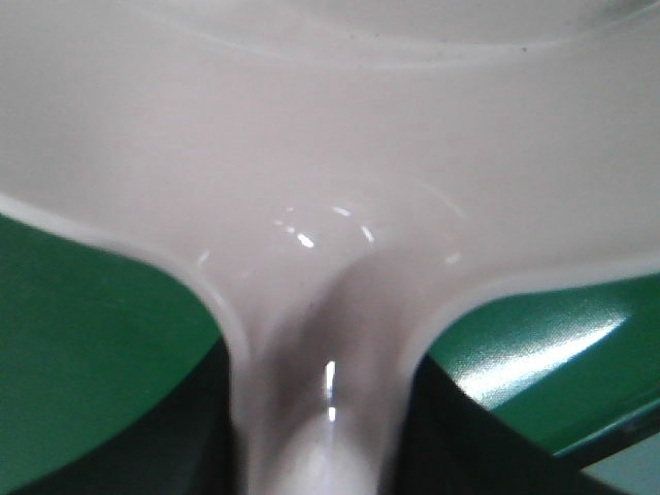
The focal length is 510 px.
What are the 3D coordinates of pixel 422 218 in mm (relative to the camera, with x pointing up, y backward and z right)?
(2, -124, 26)

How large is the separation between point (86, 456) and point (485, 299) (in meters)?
0.135

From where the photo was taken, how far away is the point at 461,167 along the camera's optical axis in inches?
4.99

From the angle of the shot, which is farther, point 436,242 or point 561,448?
point 561,448

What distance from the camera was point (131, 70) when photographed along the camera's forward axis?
0.124 m

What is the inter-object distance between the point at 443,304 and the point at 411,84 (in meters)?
0.061

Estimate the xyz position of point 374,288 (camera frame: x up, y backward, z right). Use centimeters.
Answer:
(-1.4, -11.6, 1.4)

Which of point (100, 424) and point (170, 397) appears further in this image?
point (100, 424)

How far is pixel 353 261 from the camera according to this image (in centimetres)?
12.0

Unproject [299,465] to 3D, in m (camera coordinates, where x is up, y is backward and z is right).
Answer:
(-0.042, -0.091, -0.003)

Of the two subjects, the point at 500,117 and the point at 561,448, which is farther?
the point at 561,448

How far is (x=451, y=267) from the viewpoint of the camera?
125mm

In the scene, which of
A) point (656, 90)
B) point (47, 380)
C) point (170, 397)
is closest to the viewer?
point (170, 397)

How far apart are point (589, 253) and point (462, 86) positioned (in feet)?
0.182

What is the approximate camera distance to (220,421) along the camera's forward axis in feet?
0.245

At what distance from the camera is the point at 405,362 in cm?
10.6

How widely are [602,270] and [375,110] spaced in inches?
3.58

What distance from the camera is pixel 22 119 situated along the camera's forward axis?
117mm

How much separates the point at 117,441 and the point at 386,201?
80 millimetres

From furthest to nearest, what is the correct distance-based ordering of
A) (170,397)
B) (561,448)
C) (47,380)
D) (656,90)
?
(47,380) → (561,448) → (656,90) → (170,397)

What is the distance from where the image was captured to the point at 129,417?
241mm

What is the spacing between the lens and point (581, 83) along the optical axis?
0.123 m

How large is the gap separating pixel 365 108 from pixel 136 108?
56mm
